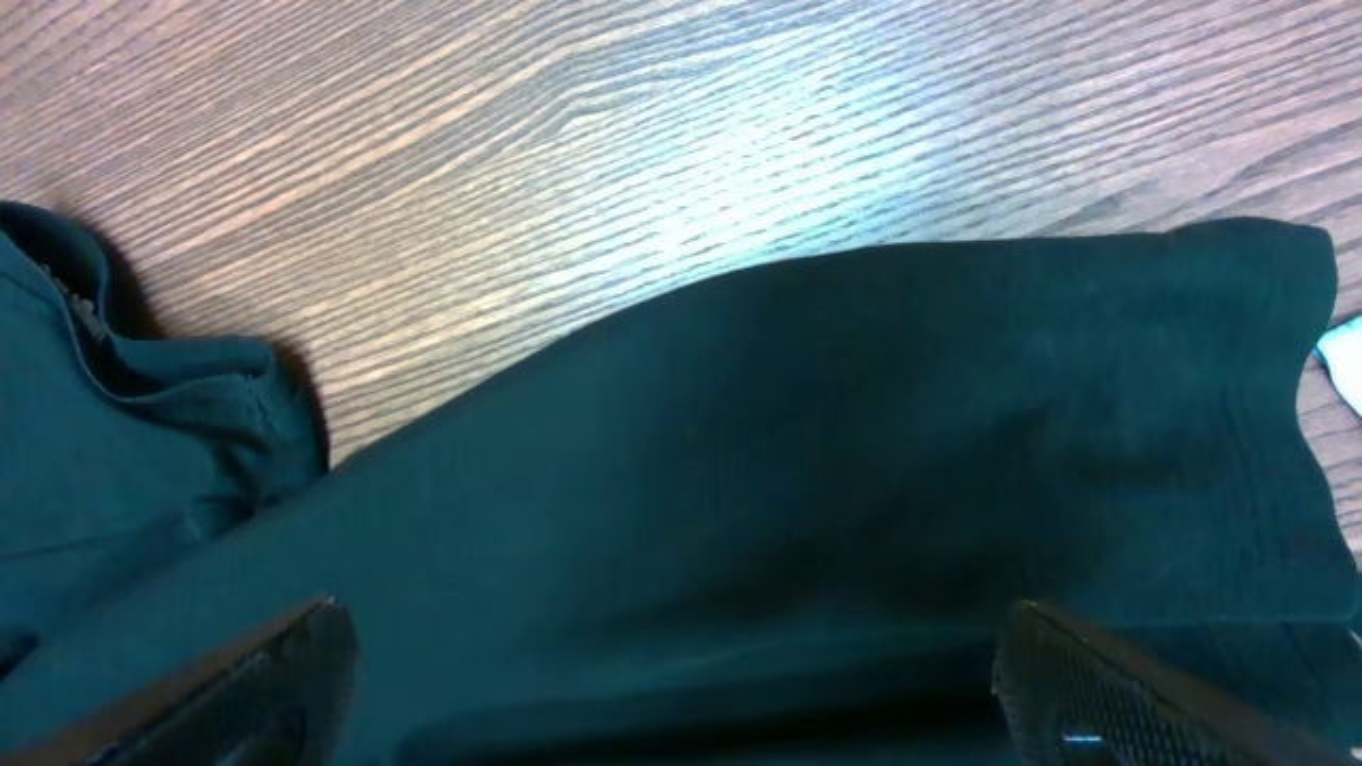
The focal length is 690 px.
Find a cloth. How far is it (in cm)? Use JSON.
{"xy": [684, 554], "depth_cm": 23.2}
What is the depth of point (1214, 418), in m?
0.19
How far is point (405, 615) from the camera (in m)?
0.25
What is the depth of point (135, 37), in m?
0.26
